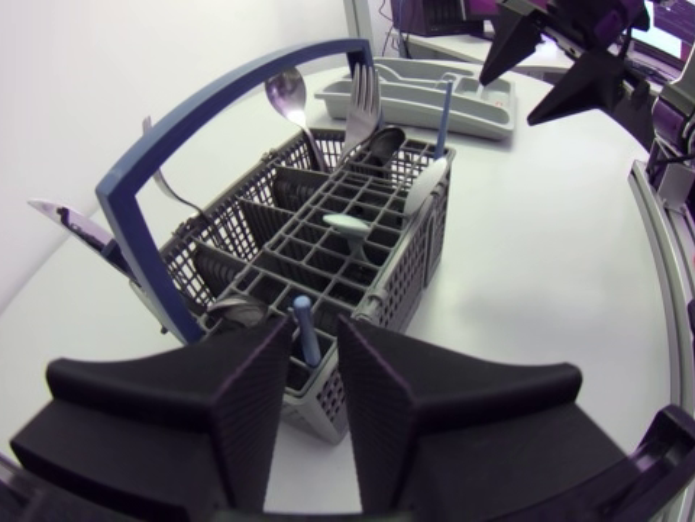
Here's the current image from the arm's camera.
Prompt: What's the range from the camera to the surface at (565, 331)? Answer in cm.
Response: 24.7 cm.

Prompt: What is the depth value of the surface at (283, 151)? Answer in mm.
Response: 277 mm.

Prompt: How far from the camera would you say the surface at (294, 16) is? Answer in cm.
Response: 85.6 cm.

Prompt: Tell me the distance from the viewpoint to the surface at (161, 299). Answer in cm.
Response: 12.5 cm.

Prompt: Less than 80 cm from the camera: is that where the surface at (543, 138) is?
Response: Yep.

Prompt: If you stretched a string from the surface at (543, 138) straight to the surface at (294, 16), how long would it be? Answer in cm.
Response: 87.4 cm.

